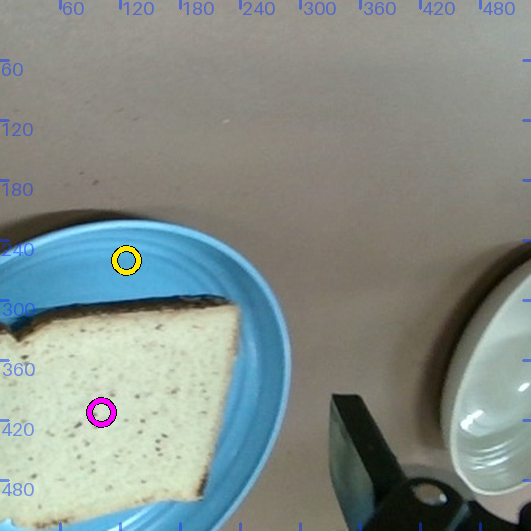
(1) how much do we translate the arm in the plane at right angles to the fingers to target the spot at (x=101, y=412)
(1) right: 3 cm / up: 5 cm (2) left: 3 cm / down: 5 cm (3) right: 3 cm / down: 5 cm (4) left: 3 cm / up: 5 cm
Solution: (2)
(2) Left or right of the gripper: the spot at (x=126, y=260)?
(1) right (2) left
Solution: (2)
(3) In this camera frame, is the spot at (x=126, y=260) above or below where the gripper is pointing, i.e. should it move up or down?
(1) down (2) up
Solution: (2)
